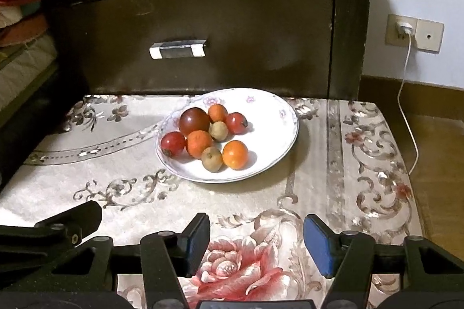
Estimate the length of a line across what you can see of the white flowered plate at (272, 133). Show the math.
Physical size ≈ 17.6 cm
Opposite edges: (157, 155), (296, 117)
Size in pixels = √((296 - 157)² + (155 - 117)²) = 144 px
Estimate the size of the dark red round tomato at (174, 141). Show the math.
Physical size ≈ 3.2 cm
Opposite edges: (163, 153), (182, 134)
Size in pixels = √((182 - 163)² + (153 - 134)²) = 27 px
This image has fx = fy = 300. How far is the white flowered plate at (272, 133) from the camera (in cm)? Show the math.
Depth = focal length × physical size / size in pixels = 300 × 17.6 / 144 = 36.7 cm
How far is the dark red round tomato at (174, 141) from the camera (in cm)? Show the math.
Depth = focal length × physical size / size in pixels = 300 × 3.2 / 27 = 35.6 cm
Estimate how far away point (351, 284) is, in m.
0.065
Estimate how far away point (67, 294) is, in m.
0.052
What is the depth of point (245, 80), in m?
0.442
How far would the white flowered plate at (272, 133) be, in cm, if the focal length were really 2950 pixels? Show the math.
Depth = focal length × physical size / size in pixels = 2950 × 17.6 / 144 = 360.6 cm
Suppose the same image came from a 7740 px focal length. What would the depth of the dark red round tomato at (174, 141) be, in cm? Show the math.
Depth = focal length × physical size / size in pixels = 7740 × 3.2 / 27 = 917.3 cm
